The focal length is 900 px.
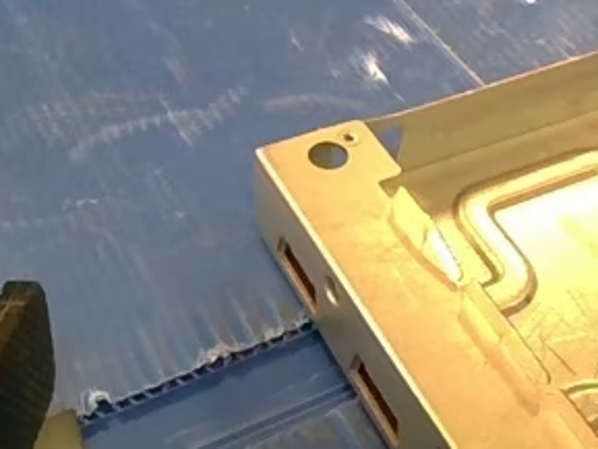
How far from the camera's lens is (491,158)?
0.21 m

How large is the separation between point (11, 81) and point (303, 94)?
0.253ft

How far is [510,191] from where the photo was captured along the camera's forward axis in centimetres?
20.9

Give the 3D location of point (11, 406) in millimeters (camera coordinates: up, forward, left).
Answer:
(-27, 130, 42)

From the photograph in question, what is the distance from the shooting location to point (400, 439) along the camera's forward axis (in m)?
0.16

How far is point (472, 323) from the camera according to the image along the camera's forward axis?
0.15m

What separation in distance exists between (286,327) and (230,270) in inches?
0.77

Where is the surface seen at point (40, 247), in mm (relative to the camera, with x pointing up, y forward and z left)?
(-5, 198, 57)

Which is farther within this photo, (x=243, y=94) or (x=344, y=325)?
(x=243, y=94)

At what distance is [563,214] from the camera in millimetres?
207

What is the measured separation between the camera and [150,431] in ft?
0.55

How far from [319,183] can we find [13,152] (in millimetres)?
86

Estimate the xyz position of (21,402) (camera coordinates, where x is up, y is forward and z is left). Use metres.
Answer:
(-0.027, 0.136, 0.042)

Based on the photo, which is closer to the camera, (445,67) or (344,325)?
(344,325)

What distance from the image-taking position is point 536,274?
0.20 m

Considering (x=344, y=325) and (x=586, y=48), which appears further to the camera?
(x=586, y=48)

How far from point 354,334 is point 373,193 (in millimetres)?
29

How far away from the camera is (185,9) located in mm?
261

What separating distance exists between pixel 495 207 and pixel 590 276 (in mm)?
26

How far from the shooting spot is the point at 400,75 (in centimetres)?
24.3

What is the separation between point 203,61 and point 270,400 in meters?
0.11
